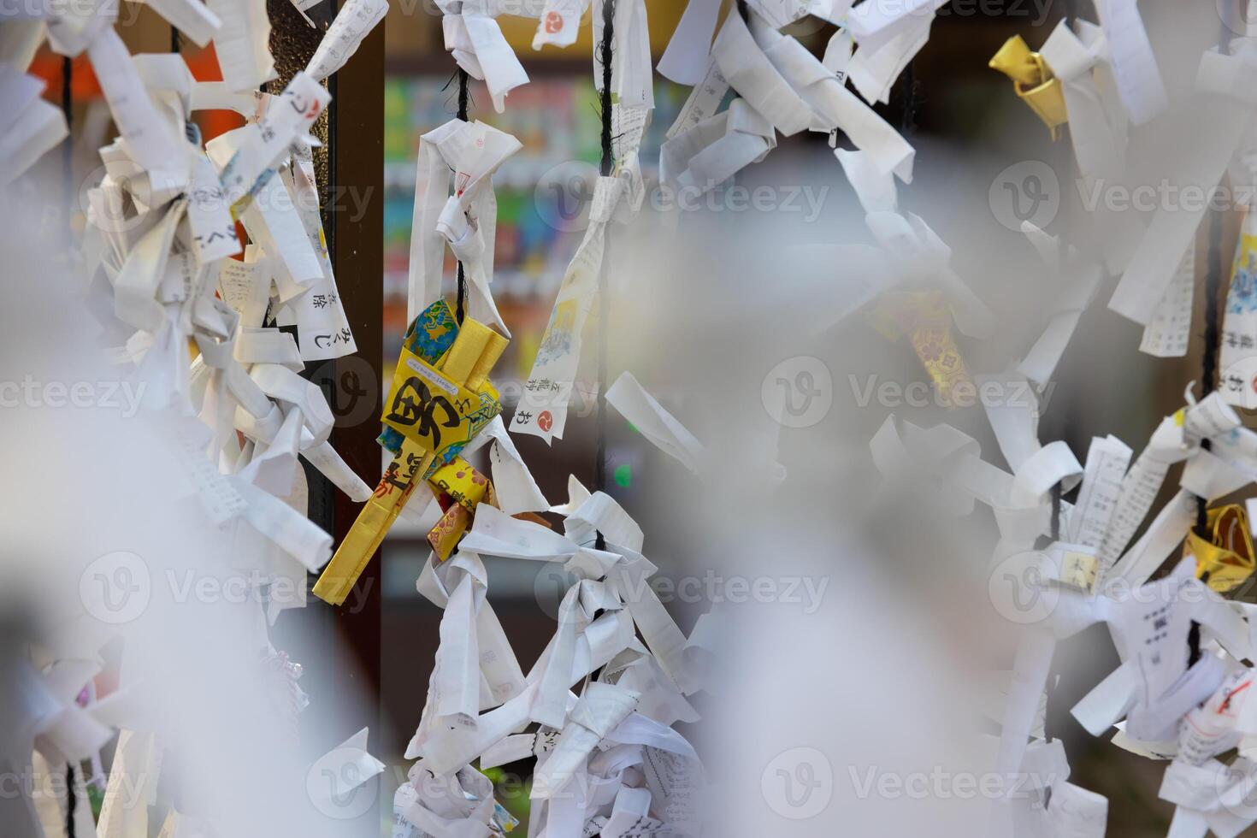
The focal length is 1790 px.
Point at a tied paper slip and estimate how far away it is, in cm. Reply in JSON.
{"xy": [566, 328], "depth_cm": 71.3}
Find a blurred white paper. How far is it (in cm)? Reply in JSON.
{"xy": [654, 421], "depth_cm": 71.8}
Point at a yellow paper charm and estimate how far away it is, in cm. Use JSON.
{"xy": [425, 439], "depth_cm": 68.6}
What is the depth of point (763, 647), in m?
0.735
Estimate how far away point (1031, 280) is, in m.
0.729
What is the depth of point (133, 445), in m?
0.642
